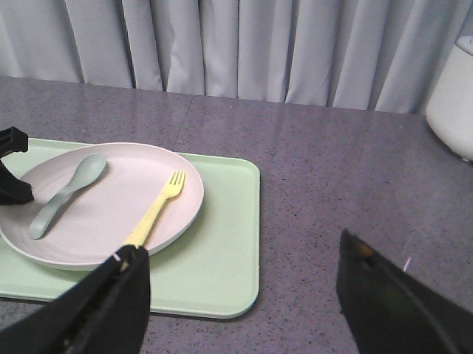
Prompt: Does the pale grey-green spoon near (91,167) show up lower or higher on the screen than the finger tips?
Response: Higher.

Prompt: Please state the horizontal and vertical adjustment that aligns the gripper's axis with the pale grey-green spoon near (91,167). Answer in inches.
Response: 7.8 in left, 3.9 in down.

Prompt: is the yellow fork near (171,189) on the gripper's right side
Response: No.

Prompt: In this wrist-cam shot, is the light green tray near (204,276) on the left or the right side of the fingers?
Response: Left.

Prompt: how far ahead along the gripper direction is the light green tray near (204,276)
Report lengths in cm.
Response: 21.4 cm.

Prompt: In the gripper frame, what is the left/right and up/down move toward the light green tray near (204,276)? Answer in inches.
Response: 1.4 in left, 6.5 in down.

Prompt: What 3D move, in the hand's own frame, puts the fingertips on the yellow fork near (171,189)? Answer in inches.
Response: 3.4 in left, 4.8 in down, 13.3 in forward.

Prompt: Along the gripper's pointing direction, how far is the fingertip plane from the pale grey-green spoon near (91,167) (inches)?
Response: 14.2 in.

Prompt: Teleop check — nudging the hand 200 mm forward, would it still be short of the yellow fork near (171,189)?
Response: Yes.

